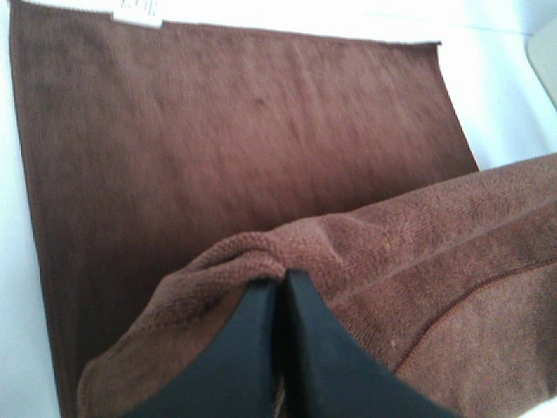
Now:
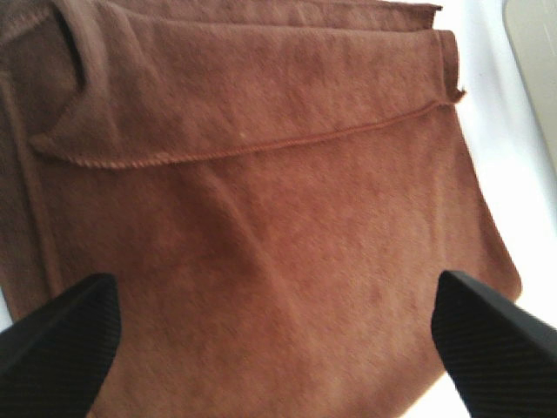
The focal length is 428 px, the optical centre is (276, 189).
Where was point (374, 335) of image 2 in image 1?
hidden
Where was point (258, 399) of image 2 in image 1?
hidden
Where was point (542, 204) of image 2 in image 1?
out of view
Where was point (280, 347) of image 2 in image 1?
hidden
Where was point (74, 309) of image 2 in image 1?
on the gripper
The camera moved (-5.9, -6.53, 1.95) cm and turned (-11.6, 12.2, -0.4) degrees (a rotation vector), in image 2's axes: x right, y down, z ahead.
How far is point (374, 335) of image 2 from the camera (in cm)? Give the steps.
In image 1: hidden, so can't triangulate
Depth by eye ~ 26.8 cm
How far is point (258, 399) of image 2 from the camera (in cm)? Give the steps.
In image 1: hidden, so can't triangulate
Depth by eye ~ 20.9 cm
